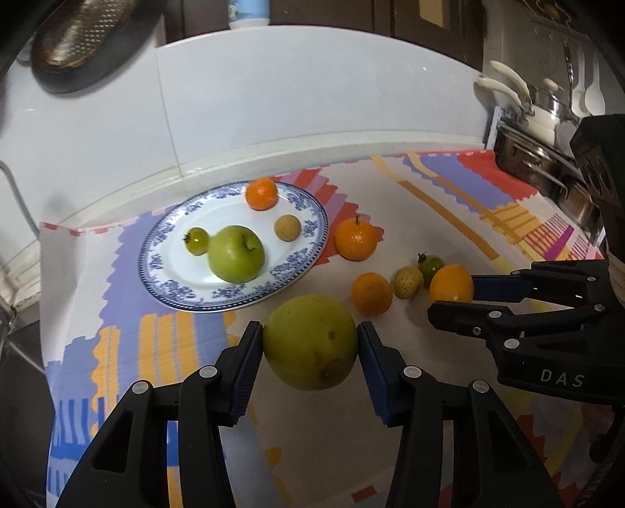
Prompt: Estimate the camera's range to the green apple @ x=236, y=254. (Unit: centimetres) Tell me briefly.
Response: About 18 centimeters from the camera.

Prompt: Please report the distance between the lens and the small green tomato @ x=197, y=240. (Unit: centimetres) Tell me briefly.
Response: 22 centimeters.

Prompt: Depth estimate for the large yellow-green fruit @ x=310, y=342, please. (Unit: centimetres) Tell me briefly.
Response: It's roughly 9 centimeters from the lens.

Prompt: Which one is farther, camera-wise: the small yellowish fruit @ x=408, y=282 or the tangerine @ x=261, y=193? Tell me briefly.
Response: The tangerine, by depth.

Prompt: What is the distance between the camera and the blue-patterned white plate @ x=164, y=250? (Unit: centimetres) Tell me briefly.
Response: Around 24 centimeters.

